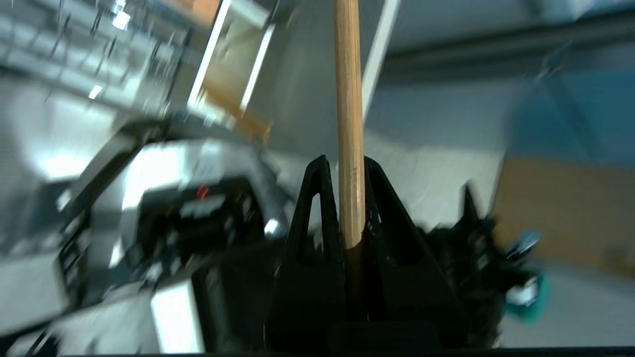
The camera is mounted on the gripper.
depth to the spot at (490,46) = 25.1 in
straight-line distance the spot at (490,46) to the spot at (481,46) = 0.7 in
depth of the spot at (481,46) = 25.6 in
